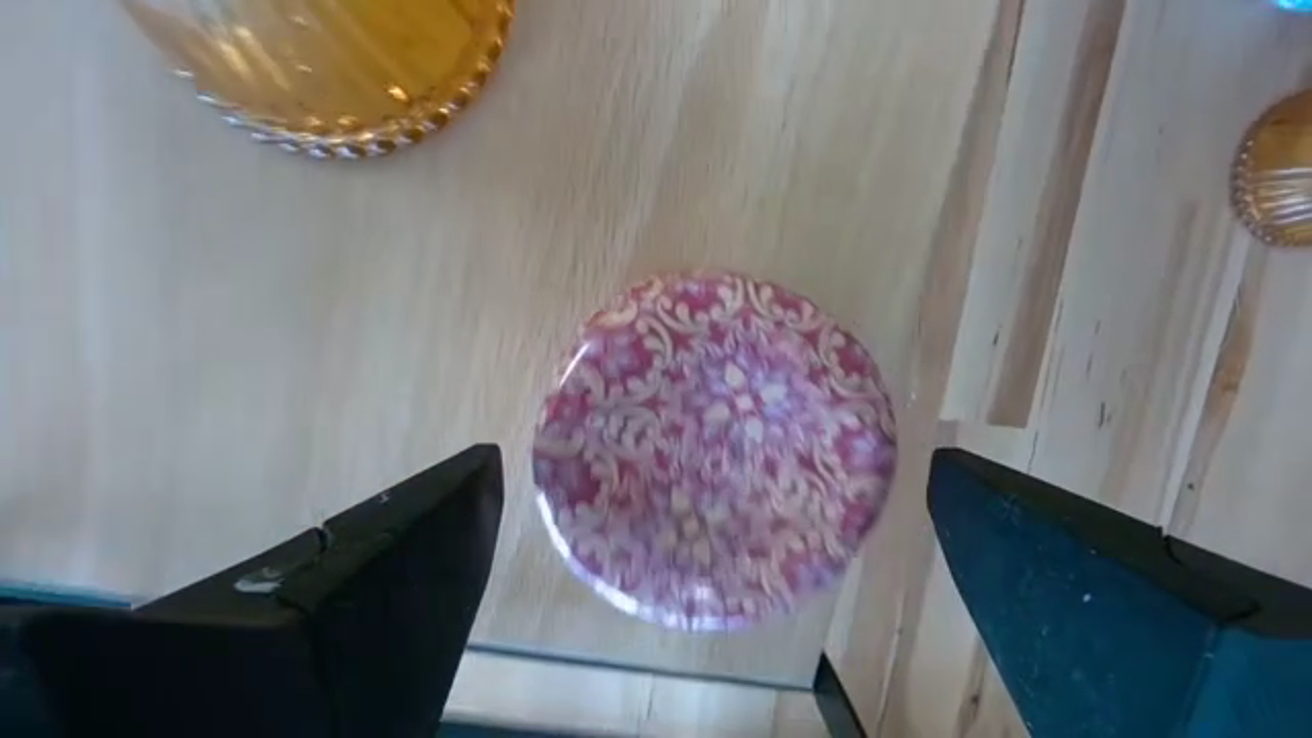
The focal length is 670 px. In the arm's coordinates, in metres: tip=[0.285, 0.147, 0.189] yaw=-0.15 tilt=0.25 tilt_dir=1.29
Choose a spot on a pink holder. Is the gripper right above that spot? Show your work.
Pink holder: pixel (716, 445)
Going straight down, the gripper lands at: (722, 489)
Gap right in the picture: about -0.001 m
Gap up in the picture: about 0.008 m
Picture right, in the arm's axes = (cos(yaw), sin(yaw)) = (cos(-0.15), sin(-0.15)) = (0.989, -0.149)
Picture up, in the arm's axes = (-sin(yaw), cos(yaw)) = (0.149, 0.989)
Move = gap right * picture right + gap up * picture up = -0.001 * (0.989, -0.149) + 0.008 * (0.149, 0.989) = (0.000, 0.008) m
New position = tip + move = (0.285, 0.147) + (0.000, 0.008) = (0.285, 0.155) m
Distance to move = sqrt(0.000^2 + 0.008^2) = 0.008 m
Lined up (within 0.02 m)? 0.008 < 0.02, so yes
